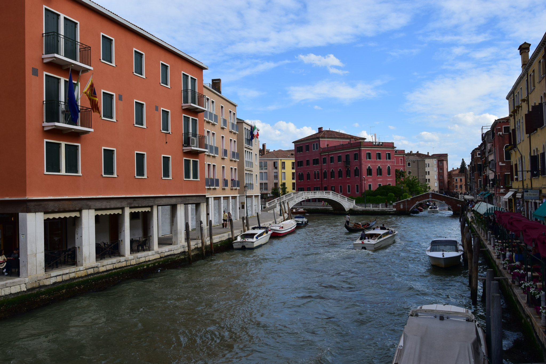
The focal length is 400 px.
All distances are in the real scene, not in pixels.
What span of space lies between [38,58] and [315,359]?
13019mm

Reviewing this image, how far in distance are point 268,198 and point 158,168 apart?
55990mm

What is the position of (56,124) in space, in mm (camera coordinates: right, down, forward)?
(-7363, -1962, 13656)

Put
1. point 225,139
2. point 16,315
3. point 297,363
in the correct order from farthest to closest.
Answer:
point 225,139 > point 16,315 > point 297,363

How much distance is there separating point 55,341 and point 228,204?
26417 millimetres

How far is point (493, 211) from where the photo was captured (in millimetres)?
25219

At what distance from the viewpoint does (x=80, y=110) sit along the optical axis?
50.0 ft

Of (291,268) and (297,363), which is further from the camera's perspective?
(291,268)

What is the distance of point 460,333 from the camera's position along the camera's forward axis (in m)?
7.74

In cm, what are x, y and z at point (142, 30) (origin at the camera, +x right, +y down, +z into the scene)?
(-621, -725, 1911)

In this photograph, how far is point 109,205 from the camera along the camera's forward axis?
1664 centimetres

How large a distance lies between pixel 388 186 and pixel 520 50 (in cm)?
3352

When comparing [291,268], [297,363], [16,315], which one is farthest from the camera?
[291,268]

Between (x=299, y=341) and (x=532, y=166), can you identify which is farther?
(x=532, y=166)

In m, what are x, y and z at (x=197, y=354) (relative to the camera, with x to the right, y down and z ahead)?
(-1.88, 4.28, 9.93)

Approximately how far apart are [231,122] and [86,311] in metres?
27.3

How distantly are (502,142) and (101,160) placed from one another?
38537 millimetres

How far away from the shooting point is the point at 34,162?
529 inches

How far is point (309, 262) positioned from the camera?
21.4 metres

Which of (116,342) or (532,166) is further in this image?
(532,166)

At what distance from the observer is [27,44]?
43.6ft

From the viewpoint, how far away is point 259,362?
955cm

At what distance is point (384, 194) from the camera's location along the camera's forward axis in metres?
57.5
